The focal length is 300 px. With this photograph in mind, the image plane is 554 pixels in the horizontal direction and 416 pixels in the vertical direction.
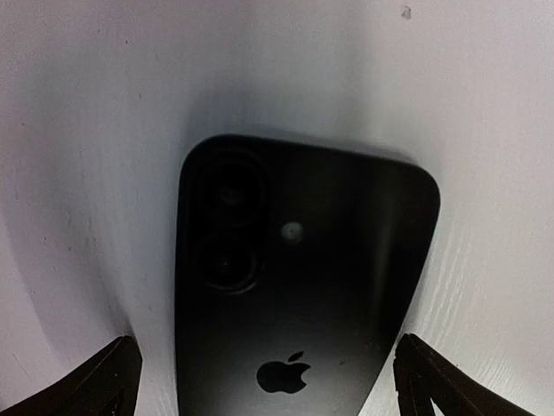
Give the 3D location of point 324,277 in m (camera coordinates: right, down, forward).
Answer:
(0.013, 0.019, 0.083)

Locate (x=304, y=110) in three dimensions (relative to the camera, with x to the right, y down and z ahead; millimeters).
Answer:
(7, -25, 77)

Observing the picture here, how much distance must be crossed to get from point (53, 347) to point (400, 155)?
0.490 ft

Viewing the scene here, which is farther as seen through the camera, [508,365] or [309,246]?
[508,365]

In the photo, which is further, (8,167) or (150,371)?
(150,371)

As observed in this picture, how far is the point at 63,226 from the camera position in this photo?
0.08 m

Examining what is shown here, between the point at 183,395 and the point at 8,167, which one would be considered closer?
the point at 8,167

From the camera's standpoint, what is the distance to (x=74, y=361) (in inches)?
3.80

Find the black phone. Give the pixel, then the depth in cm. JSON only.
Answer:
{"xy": [301, 279], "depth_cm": 8.2}

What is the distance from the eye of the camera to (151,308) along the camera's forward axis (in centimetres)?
9.0

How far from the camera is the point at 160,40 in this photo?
0.07 meters

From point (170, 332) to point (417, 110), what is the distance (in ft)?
0.34

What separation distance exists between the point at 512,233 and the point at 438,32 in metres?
0.08

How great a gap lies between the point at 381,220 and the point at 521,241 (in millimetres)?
70

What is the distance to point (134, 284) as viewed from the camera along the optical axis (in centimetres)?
8.7

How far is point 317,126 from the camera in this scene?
0.256ft

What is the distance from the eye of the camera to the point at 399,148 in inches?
3.18

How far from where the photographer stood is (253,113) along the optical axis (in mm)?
76
